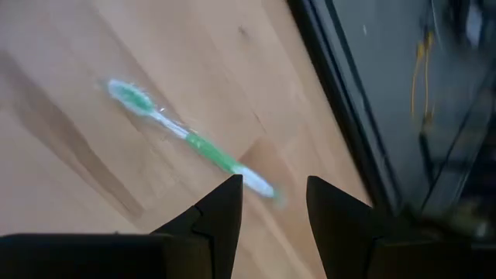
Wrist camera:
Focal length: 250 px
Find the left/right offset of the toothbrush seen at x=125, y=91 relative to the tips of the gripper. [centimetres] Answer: left by 9.8cm
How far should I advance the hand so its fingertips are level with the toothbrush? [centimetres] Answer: roughly 7.9cm
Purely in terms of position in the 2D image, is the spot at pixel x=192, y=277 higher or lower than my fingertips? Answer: lower
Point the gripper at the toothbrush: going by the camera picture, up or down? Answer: up
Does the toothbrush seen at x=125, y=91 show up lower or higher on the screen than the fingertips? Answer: higher
